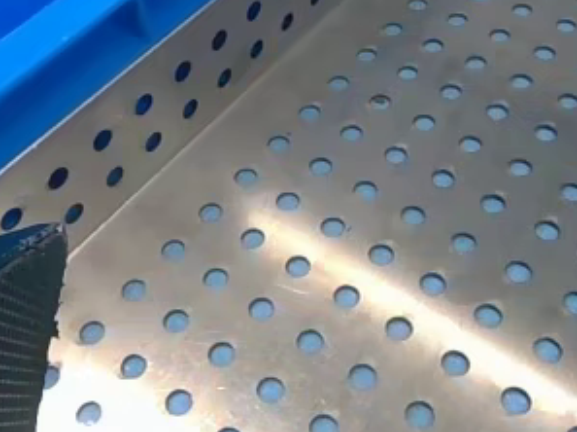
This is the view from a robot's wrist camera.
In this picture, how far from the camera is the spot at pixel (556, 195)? Roughly 0.228m
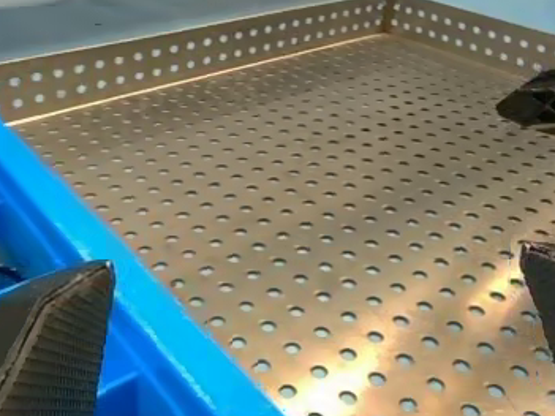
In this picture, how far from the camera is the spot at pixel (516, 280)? Roughly 0.282m
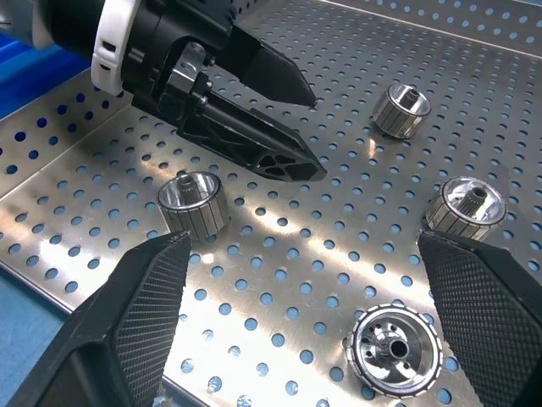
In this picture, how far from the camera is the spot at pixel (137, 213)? Roughly 0.212m
